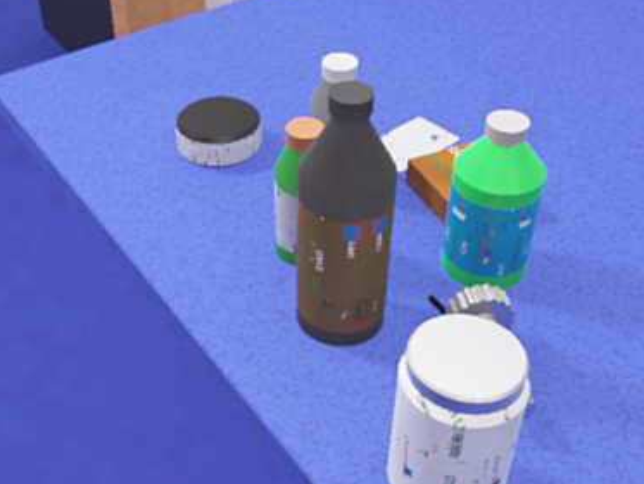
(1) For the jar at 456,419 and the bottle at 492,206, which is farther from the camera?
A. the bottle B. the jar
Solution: A
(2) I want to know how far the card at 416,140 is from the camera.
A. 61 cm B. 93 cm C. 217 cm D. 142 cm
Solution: B
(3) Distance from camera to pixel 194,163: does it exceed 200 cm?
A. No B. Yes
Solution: A
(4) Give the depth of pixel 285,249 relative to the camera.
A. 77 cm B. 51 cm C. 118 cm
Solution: A
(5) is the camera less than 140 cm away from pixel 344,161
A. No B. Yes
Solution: B
